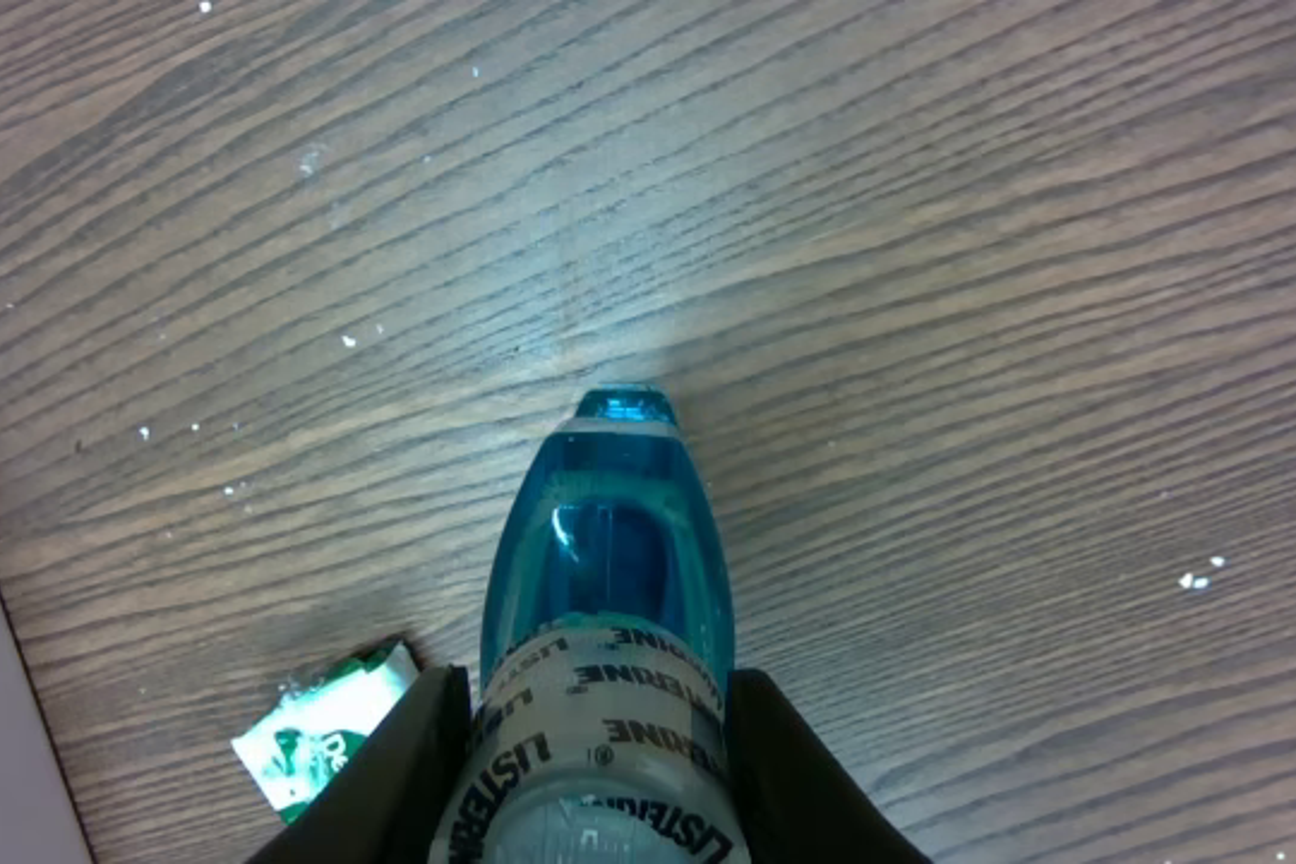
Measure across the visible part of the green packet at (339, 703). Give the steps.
Real span: about 5.8 cm
Edge pixels: (259, 784), (402, 641)
Span in pixels = sqrt((402 - 259)^2 + (784 - 641)^2) = 202 px
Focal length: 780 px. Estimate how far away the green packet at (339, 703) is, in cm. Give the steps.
Depth = focal length * real span / span in pixels = 780 * 5.8 / 202 = 22.4 cm
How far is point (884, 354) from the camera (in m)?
0.231
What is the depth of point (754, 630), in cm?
24.4
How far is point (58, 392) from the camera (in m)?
0.252
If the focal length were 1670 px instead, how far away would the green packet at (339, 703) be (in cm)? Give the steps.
Depth = focal length * real span / span in pixels = 1670 * 5.8 / 202 = 48.0 cm
